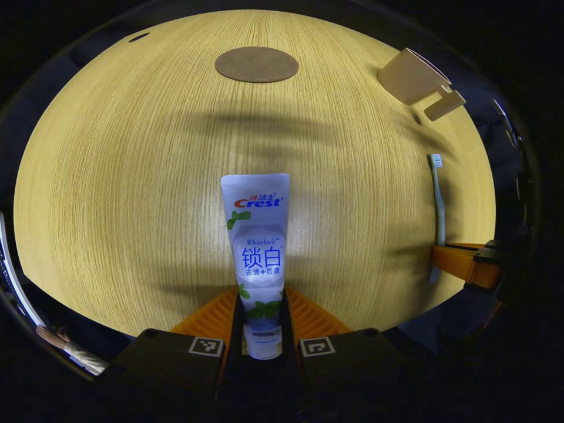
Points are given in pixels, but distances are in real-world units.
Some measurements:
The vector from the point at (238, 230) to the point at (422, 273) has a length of 269mm.
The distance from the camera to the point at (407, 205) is 192mm.
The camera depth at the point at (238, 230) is 101mm.
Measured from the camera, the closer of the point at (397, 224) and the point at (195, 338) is the point at (195, 338).
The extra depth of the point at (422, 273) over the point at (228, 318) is 116mm.
